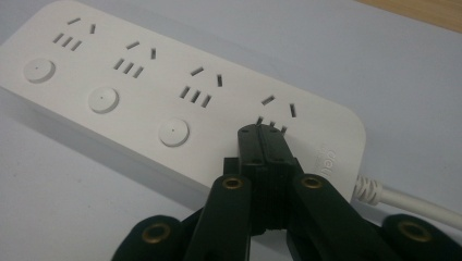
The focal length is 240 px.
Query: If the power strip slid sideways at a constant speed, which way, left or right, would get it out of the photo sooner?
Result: left
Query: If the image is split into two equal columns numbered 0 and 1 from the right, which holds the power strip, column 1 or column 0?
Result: column 1
